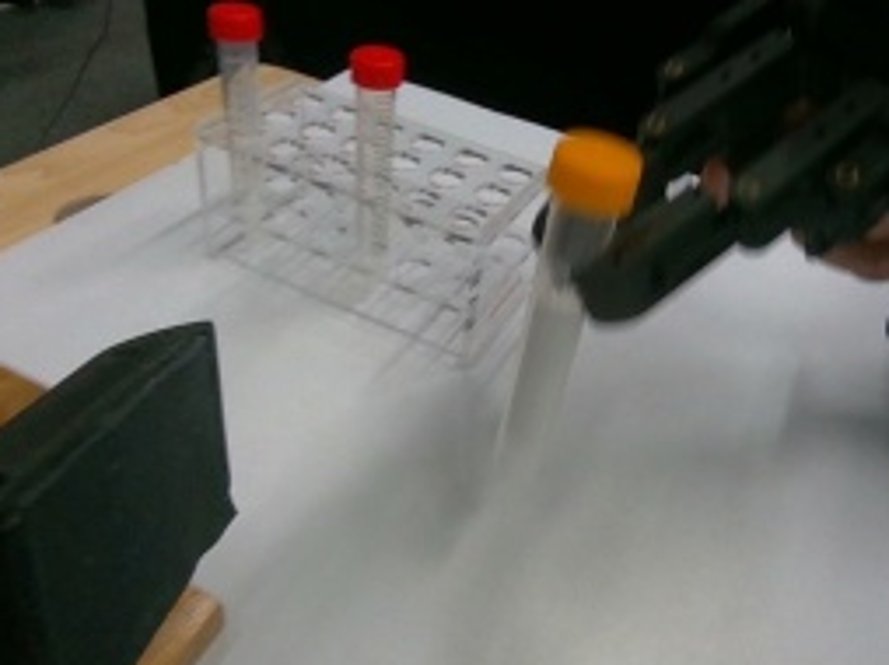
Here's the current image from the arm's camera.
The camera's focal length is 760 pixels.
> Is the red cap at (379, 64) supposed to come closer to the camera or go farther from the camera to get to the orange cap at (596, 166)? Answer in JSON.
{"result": "closer"}
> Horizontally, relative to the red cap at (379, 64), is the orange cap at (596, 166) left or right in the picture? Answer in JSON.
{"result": "right"}
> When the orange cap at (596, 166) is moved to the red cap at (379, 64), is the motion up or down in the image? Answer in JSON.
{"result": "up"}
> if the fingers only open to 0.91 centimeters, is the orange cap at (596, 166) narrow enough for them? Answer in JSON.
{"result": false}
